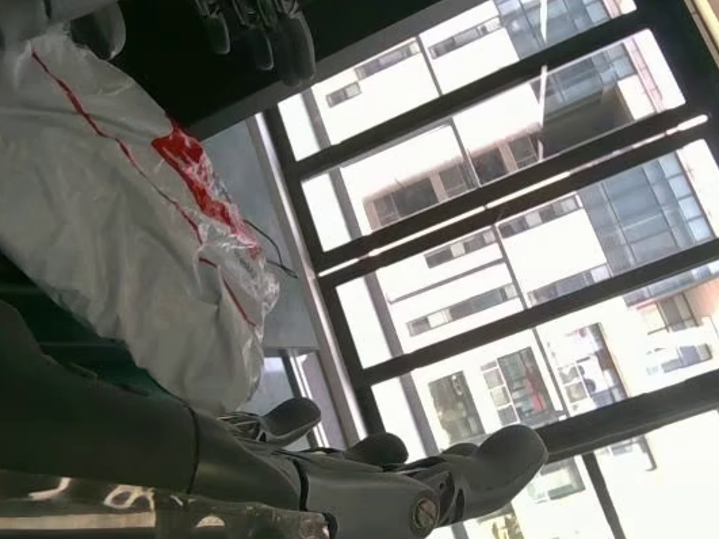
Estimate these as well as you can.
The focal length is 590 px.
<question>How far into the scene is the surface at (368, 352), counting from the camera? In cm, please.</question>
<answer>275.6</answer>
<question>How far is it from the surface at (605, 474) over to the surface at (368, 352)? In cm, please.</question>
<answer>117.7</answer>
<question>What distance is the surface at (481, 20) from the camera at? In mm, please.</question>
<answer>2801</answer>
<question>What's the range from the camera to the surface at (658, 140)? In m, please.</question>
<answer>2.442</answer>
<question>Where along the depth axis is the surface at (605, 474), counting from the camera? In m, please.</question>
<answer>2.428</answer>
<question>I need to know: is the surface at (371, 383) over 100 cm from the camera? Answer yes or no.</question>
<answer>yes</answer>
